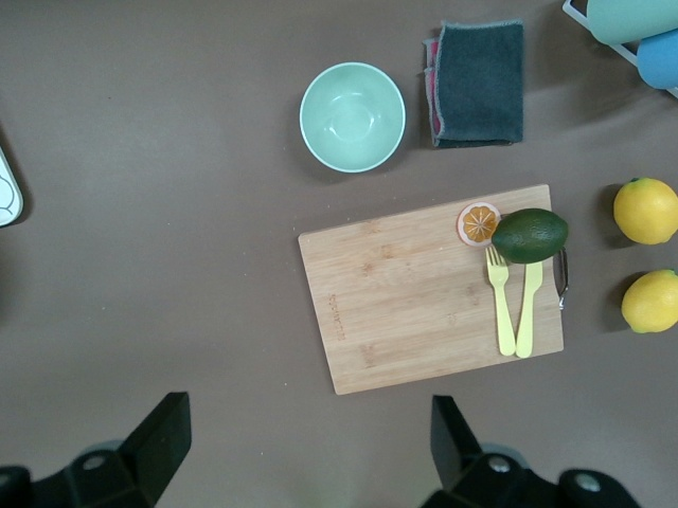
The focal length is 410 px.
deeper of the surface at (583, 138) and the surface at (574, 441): surface at (574, 441)
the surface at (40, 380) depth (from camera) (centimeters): 59.6
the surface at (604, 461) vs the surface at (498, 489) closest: surface at (498, 489)
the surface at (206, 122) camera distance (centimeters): 51.7
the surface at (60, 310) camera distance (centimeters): 57.3
